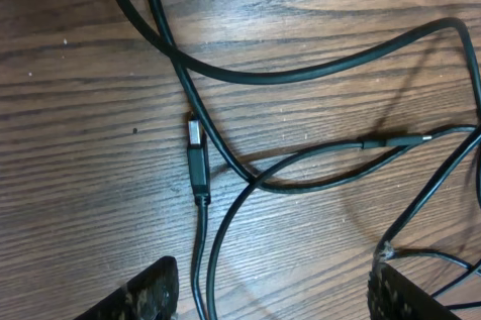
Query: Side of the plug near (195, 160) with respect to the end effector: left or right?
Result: left
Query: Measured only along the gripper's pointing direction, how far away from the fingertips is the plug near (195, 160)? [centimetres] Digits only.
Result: 7.5
